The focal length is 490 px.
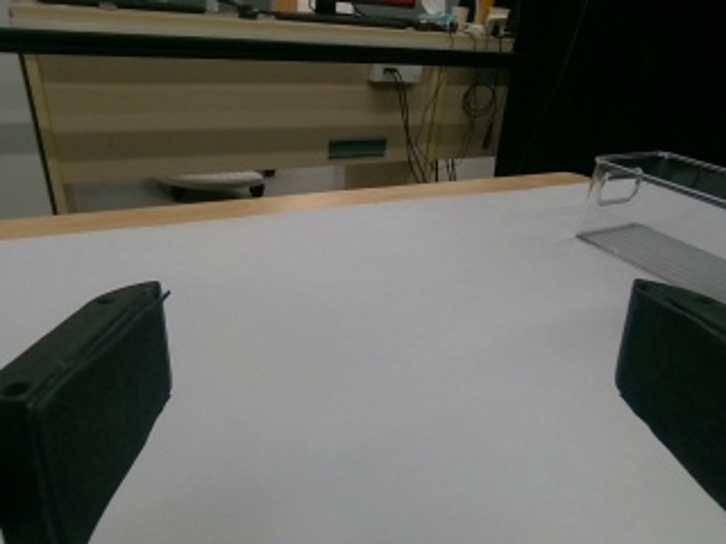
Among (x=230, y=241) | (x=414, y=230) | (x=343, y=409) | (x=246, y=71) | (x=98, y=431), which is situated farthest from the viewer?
(x=246, y=71)

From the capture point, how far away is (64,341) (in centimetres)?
6.8

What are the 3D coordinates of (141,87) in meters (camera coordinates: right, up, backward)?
(-0.579, 0.484, -1.254)

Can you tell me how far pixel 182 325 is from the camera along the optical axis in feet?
0.932

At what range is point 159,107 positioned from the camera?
4.260 ft

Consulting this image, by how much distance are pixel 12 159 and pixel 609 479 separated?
1.418 m

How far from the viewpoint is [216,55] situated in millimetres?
1005

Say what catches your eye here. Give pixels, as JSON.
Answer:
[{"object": "clear tray", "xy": [699, 216]}]

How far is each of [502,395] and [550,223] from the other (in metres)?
0.280

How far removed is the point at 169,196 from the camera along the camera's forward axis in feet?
6.653

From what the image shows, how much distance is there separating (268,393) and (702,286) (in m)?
0.342

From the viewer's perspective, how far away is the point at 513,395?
0.258 m

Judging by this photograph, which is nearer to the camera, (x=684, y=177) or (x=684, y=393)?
(x=684, y=393)

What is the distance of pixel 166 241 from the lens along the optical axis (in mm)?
377

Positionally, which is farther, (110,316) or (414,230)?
(414,230)

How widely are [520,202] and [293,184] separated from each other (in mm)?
1827

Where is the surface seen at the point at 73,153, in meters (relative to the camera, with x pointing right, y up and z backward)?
(-0.766, 0.315, -1.259)

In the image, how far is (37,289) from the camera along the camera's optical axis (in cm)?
30.2
